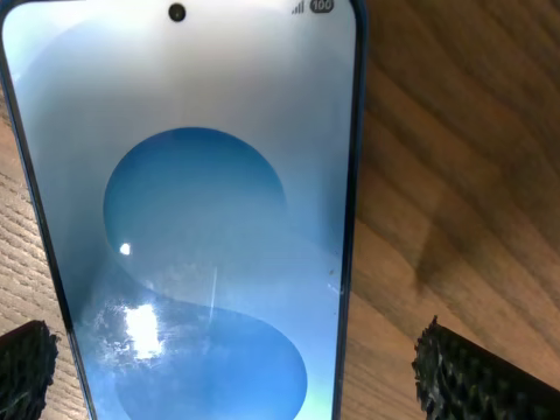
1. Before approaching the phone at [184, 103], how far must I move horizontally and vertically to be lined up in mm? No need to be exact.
10 mm left, then 57 mm up.
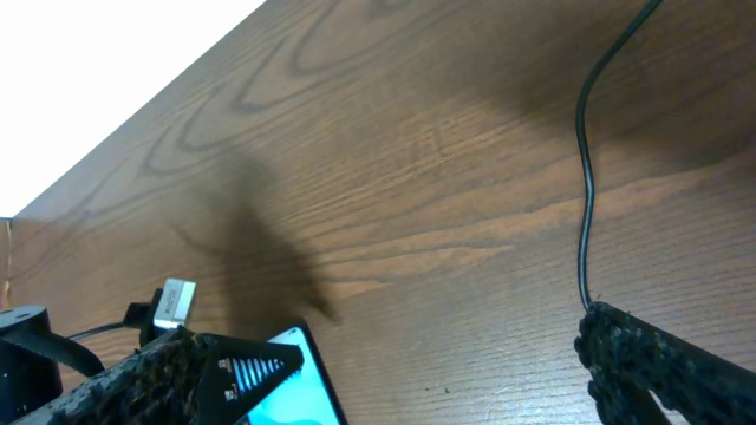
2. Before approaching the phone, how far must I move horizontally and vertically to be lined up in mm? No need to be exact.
67 mm left, then 226 mm down.
